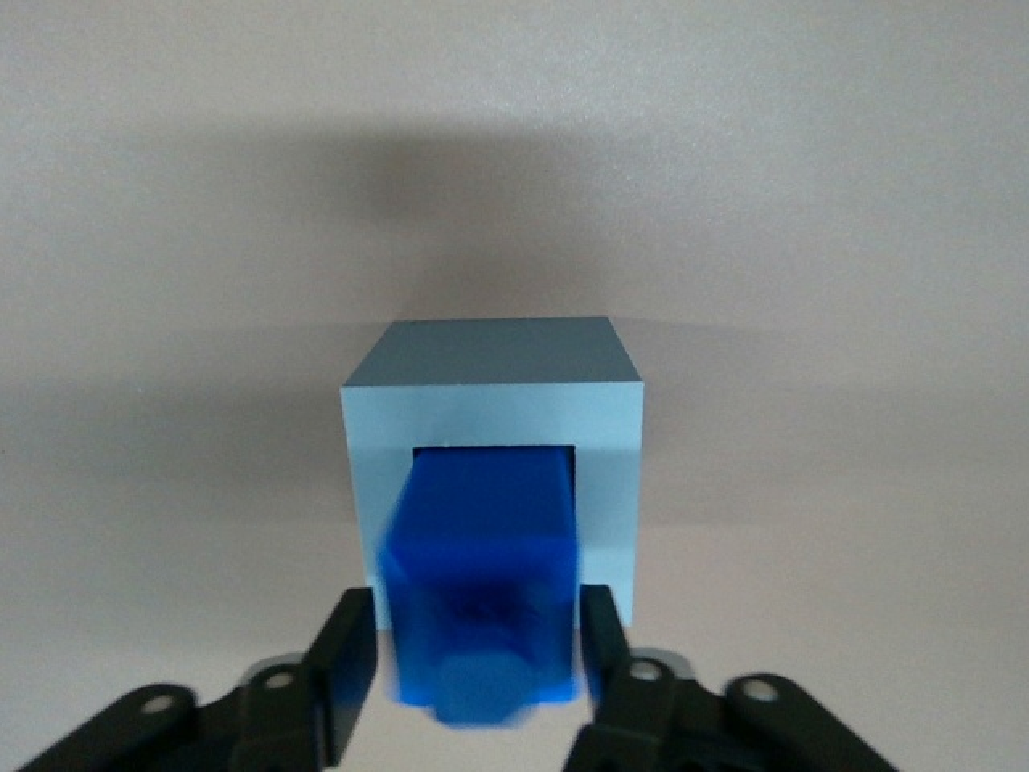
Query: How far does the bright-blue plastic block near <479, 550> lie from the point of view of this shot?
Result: Maybe 139 mm.
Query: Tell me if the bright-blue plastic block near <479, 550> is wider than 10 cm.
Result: no
